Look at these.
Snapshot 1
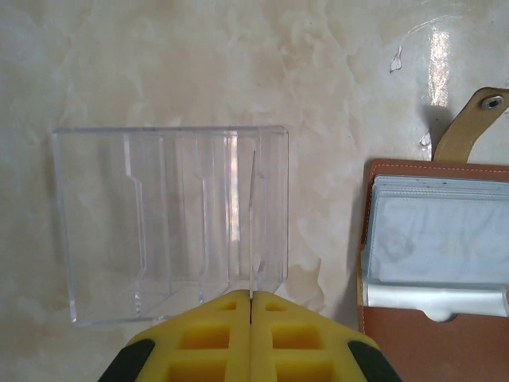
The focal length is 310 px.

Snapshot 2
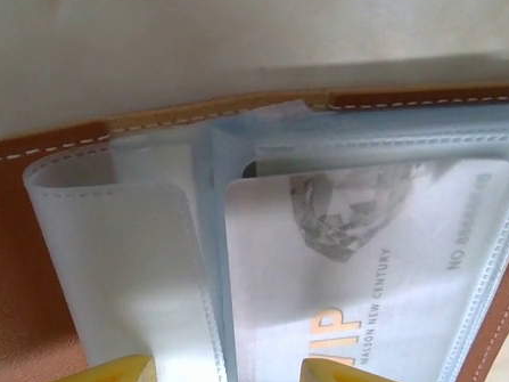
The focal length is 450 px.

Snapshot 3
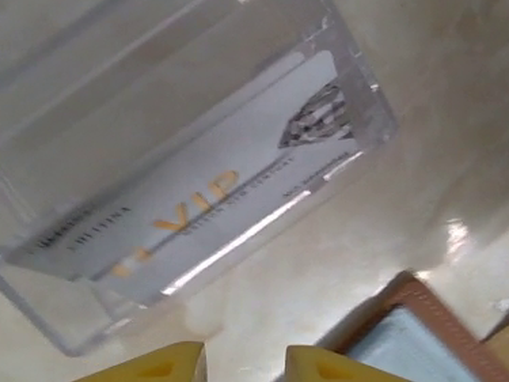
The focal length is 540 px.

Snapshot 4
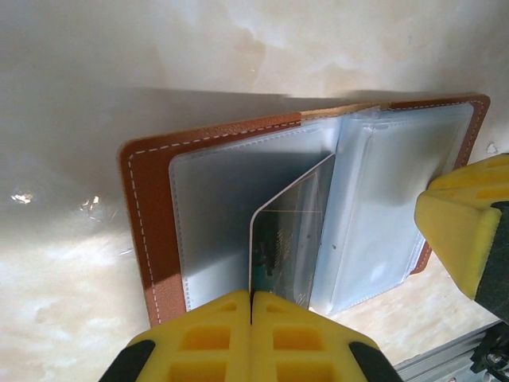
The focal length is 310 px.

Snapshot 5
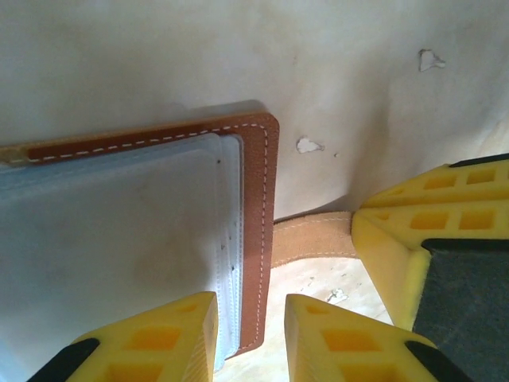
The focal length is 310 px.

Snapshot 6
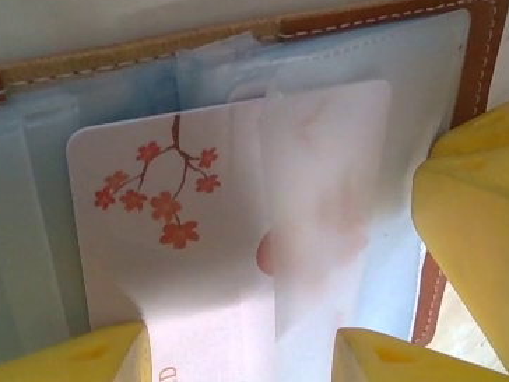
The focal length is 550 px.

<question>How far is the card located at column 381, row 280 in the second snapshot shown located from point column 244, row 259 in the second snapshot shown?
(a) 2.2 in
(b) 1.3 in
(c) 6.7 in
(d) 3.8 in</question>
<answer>(b) 1.3 in</answer>
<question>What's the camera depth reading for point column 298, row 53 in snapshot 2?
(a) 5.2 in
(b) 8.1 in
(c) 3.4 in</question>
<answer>(c) 3.4 in</answer>
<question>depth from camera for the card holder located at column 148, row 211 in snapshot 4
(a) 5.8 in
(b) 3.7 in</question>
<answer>(b) 3.7 in</answer>
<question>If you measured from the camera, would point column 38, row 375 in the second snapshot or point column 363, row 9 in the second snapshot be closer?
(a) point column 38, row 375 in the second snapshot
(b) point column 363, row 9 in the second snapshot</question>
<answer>(b) point column 363, row 9 in the second snapshot</answer>
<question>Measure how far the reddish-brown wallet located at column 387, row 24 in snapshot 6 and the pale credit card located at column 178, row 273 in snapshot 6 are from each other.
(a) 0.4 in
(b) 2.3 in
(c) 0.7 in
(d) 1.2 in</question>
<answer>(b) 2.3 in</answer>
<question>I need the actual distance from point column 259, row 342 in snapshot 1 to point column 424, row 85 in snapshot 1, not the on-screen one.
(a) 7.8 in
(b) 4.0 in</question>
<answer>(a) 7.8 in</answer>
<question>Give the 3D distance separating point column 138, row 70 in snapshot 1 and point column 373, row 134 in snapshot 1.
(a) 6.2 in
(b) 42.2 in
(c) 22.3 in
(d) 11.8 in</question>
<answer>(a) 6.2 in</answer>
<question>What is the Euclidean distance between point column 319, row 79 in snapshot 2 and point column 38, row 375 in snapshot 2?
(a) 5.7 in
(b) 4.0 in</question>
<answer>(b) 4.0 in</answer>
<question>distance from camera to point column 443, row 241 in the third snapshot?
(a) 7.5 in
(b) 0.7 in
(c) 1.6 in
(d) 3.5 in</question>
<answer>(a) 7.5 in</answer>
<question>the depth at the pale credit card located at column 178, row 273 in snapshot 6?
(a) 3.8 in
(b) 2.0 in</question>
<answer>(a) 3.8 in</answer>
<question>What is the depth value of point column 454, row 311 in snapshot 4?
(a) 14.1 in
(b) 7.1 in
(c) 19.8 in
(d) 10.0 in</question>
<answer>(d) 10.0 in</answer>
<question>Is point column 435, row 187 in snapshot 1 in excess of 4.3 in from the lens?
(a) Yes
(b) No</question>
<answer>(a) Yes</answer>
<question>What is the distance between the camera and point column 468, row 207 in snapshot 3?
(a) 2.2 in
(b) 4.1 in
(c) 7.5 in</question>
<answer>(c) 7.5 in</answer>
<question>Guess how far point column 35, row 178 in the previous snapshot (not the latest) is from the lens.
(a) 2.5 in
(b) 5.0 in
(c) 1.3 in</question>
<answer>(a) 2.5 in</answer>
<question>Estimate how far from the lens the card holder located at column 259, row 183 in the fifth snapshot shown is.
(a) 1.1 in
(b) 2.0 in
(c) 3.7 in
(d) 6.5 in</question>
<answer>(c) 3.7 in</answer>
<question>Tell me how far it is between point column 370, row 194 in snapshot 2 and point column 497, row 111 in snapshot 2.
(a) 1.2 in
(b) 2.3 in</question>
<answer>(a) 1.2 in</answer>
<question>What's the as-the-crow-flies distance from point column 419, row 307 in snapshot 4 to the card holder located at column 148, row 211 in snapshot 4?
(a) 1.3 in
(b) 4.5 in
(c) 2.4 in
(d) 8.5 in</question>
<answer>(d) 8.5 in</answer>
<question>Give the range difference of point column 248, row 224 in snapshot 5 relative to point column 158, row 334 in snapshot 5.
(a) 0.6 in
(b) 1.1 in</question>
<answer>(b) 1.1 in</answer>
